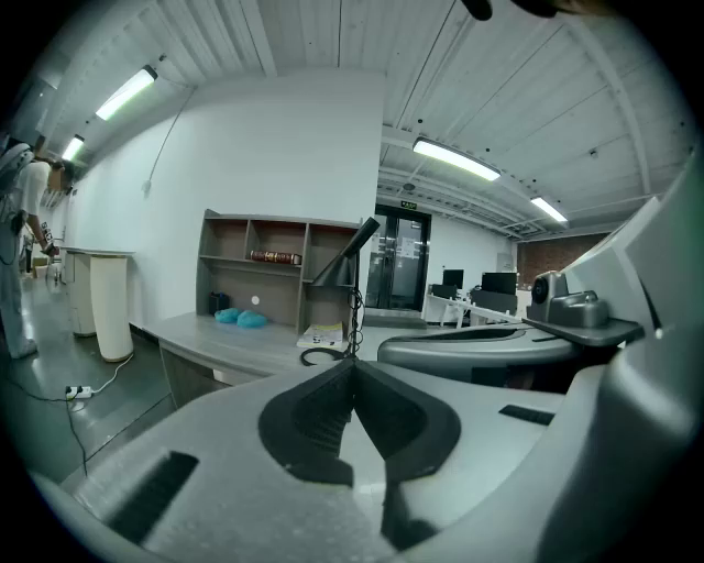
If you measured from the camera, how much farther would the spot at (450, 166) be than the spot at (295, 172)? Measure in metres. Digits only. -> 1.280
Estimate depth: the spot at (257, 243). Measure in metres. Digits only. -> 0.843
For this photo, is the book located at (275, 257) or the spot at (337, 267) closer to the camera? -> spot at (337, 267)
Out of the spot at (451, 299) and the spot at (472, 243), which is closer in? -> spot at (451, 299)
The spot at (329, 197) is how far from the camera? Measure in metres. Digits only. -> 0.903
